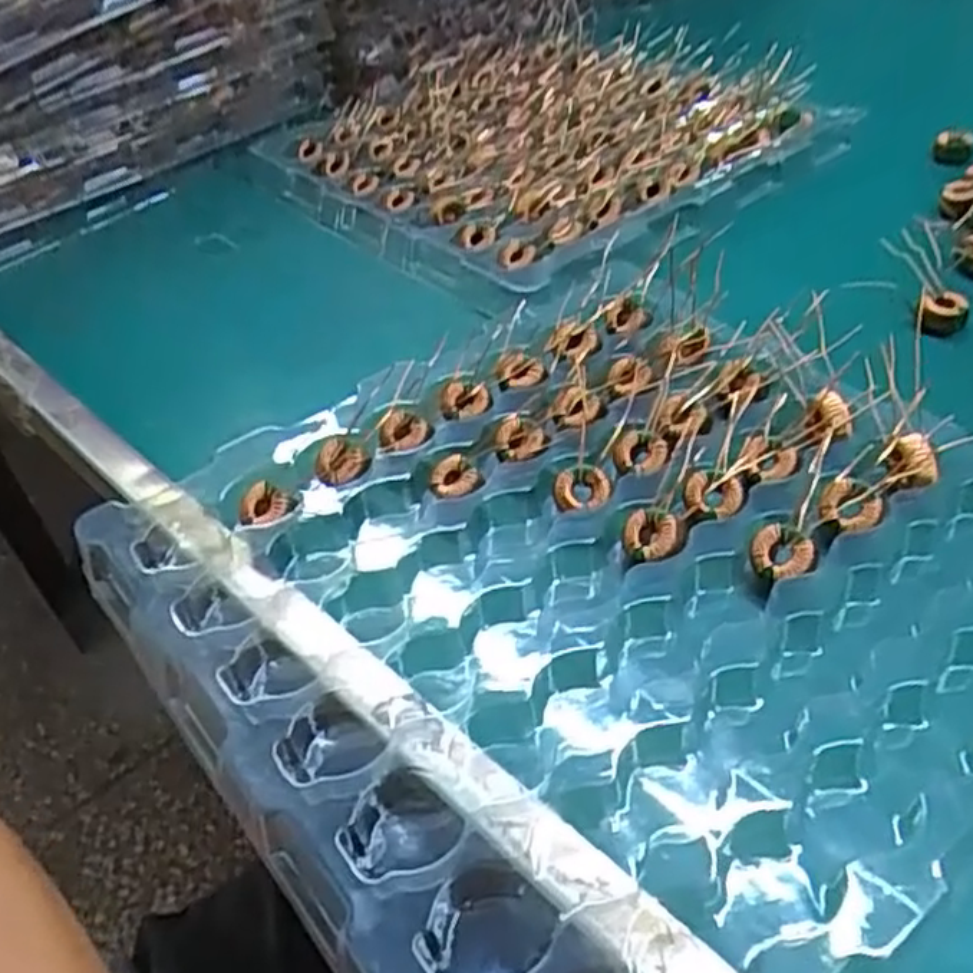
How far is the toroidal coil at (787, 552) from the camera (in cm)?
32.6
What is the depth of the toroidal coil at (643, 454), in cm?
37.3
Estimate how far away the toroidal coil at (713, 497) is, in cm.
34.9
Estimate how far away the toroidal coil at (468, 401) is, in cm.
41.1
